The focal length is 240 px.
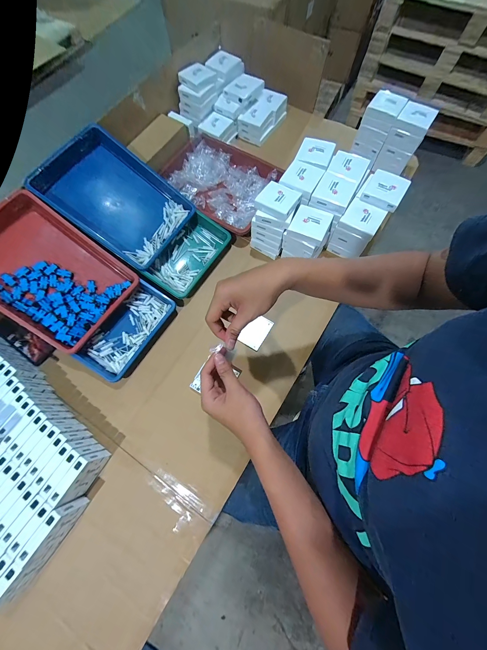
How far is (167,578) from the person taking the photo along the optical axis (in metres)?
0.453

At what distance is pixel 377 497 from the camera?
0.220 metres

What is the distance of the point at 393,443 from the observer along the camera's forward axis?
0.770 feet

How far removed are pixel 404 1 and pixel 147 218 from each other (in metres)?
1.778

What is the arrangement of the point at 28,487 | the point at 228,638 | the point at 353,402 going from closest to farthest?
the point at 353,402 → the point at 28,487 → the point at 228,638

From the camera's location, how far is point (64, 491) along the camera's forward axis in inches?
17.25

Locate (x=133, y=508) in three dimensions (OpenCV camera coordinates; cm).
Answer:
(-23.4, 39.1, 50.9)

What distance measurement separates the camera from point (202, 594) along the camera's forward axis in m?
1.012

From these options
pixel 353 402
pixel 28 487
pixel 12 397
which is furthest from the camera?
pixel 12 397

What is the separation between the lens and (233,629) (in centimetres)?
96.9

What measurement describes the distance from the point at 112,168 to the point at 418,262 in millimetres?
744

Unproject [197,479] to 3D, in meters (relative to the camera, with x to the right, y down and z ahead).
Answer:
(-0.095, 0.319, 0.493)

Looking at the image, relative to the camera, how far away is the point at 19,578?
16.28 inches

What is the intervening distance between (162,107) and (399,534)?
3.457 feet

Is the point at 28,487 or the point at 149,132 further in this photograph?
the point at 149,132

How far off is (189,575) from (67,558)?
0.825m

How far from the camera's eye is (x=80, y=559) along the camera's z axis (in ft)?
1.584

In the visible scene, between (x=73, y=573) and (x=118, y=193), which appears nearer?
(x=73, y=573)

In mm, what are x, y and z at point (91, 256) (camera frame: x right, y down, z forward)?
(-377, -169, 590)

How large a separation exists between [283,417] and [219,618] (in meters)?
0.832

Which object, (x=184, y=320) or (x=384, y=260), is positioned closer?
(x=384, y=260)

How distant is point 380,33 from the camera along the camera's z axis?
1.321 metres

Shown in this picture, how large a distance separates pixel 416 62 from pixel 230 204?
5.929 ft
